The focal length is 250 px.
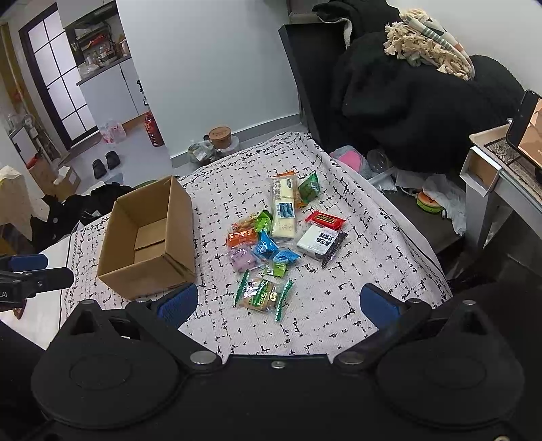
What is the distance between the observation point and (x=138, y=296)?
403 millimetres

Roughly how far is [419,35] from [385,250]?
0.418 meters

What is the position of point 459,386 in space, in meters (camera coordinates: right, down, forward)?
(0.040, 0.036, 0.036)

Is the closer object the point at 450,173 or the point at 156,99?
the point at 450,173

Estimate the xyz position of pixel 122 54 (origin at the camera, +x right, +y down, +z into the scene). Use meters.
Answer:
(-1.559, -1.695, 1.731)

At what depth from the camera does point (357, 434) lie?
3.2cm

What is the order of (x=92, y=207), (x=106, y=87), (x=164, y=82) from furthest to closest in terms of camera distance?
(x=106, y=87) > (x=164, y=82) > (x=92, y=207)

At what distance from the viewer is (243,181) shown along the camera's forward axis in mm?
559

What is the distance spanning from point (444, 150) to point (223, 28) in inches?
52.15

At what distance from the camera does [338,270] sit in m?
0.383

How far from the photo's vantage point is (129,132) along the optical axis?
2.124m

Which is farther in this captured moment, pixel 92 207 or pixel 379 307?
pixel 92 207

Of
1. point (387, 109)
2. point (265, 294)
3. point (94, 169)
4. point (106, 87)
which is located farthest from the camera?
point (106, 87)

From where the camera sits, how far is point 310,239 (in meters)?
0.415

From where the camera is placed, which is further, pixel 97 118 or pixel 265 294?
pixel 97 118

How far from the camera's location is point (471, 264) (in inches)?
20.60

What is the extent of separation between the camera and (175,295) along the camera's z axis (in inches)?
4.12

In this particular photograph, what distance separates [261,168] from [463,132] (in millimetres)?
443

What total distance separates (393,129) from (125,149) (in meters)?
2.200

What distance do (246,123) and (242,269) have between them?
1368 millimetres

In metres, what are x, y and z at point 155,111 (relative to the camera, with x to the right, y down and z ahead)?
(-0.726, -0.666, 1.268)

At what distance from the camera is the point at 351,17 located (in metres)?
0.435

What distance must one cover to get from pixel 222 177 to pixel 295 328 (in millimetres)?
388
